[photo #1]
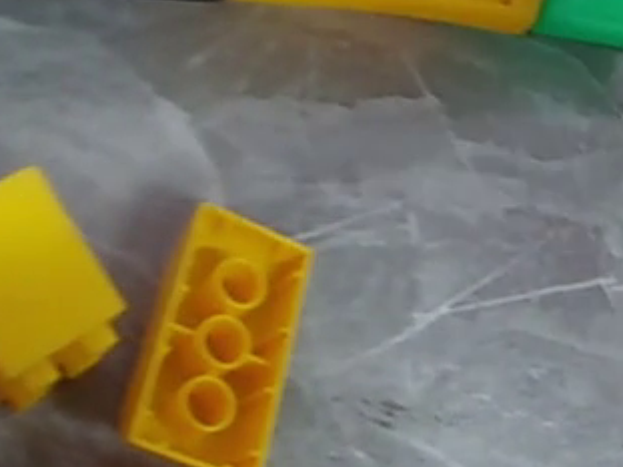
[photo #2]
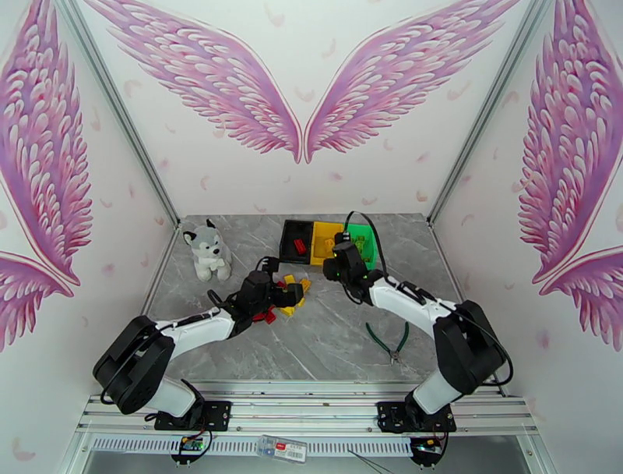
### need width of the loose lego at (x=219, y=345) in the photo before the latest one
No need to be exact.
3 cm

